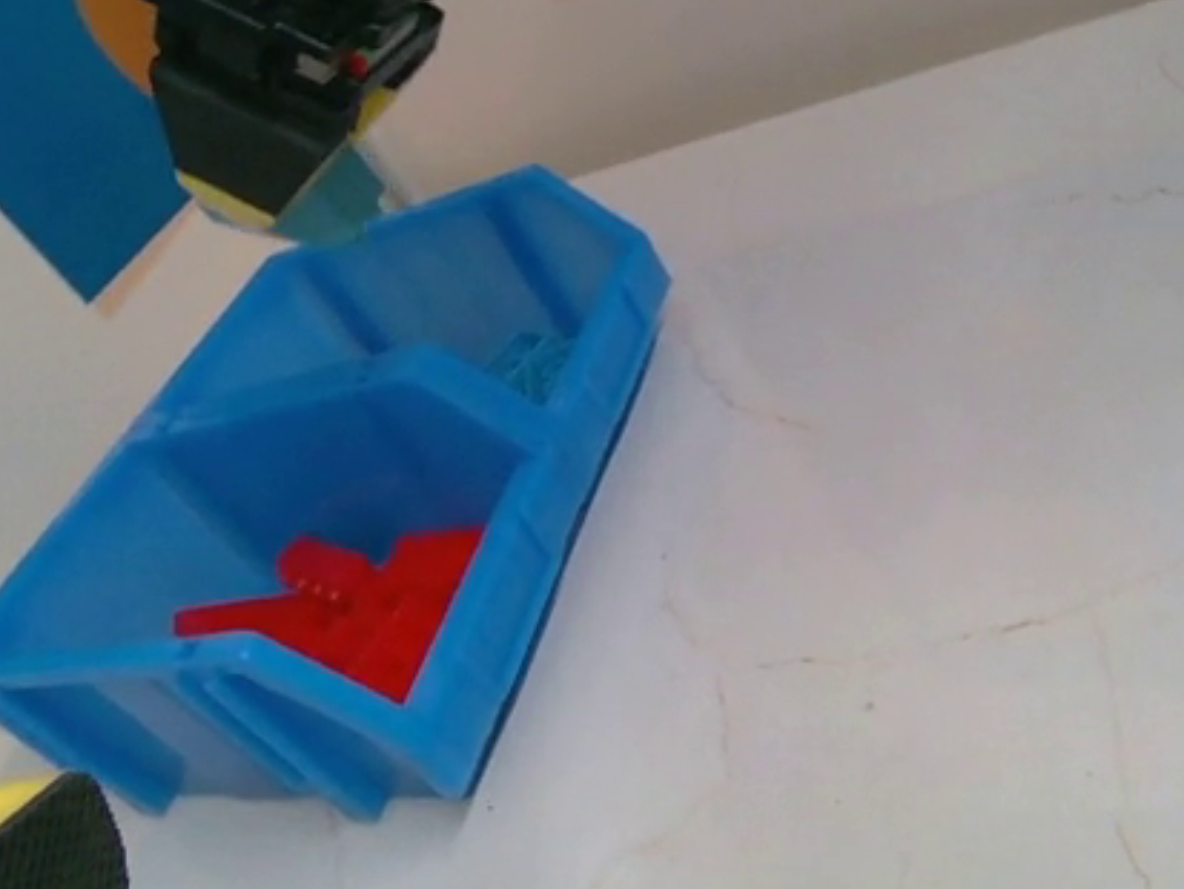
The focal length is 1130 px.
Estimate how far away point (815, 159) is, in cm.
68.4
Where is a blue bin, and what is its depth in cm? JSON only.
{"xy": [434, 374], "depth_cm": 47.5}
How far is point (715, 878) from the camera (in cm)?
35.8
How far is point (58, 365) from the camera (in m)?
0.721
